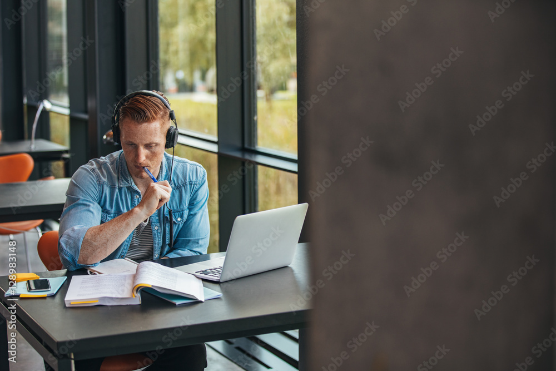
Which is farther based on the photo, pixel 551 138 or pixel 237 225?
pixel 237 225

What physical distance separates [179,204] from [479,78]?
5.71 feet

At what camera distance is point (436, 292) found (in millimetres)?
406

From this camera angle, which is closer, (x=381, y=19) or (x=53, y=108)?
(x=381, y=19)

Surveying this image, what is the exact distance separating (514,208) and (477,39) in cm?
13

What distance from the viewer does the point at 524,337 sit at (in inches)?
17.6

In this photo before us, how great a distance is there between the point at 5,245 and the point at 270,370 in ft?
11.3

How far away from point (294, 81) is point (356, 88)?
2.54m

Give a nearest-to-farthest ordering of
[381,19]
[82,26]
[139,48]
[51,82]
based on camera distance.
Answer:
[381,19]
[139,48]
[82,26]
[51,82]

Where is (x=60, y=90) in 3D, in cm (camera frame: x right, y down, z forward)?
(-260, -114, 693)

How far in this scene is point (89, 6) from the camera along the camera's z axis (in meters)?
4.65

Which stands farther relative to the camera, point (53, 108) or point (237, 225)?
point (53, 108)

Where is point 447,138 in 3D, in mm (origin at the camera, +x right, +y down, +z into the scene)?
(114, -32, 391)

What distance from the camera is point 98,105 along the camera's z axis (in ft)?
15.4

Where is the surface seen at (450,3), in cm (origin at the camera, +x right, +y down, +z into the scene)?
(11, -12, 38)

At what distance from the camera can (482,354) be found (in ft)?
1.41

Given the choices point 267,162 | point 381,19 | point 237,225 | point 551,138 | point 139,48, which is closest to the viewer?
point 381,19

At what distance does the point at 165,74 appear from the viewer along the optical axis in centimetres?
441

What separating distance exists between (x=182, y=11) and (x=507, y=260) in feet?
12.8

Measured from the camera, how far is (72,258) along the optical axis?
1.75m

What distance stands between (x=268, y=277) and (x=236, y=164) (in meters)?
1.79

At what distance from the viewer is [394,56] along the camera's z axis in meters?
0.37

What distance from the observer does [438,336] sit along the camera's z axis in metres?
0.41
